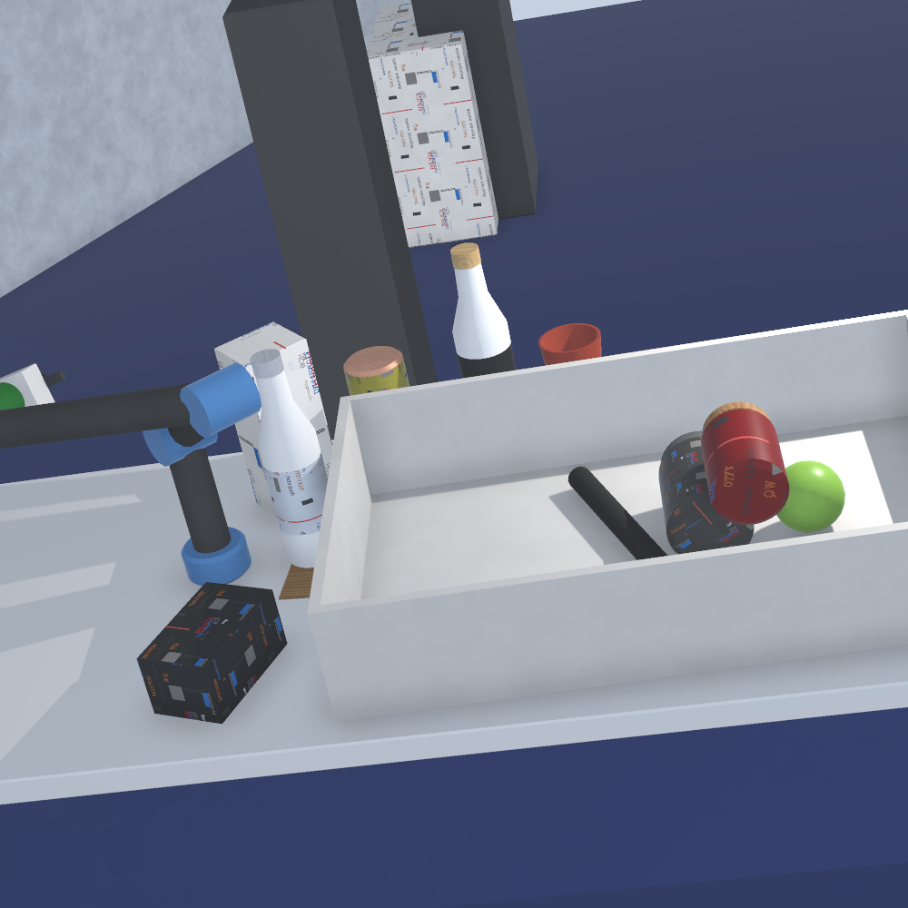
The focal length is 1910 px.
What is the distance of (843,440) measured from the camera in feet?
6.493

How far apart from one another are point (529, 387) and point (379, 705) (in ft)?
1.409

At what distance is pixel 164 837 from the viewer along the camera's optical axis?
2953 mm

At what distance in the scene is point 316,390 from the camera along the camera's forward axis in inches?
79.12

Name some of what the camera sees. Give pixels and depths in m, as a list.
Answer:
- jar (744, 464): 1.708 m

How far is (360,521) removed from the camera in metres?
1.954

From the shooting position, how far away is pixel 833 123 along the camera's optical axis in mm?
4956

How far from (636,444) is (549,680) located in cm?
40.2

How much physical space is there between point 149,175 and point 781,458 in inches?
152.16

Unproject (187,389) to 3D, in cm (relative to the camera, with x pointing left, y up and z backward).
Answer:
(24.6, 5.9, -176.7)

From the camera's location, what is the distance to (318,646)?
1686mm

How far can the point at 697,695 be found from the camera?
5.473 ft

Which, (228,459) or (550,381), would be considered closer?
(550,381)

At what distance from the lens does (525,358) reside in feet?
13.549

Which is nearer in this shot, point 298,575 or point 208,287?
point 298,575

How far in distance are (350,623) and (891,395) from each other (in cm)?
66.4

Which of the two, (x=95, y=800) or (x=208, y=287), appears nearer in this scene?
(x=95, y=800)

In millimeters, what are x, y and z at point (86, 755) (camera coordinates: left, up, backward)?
(337, -277, -1756)
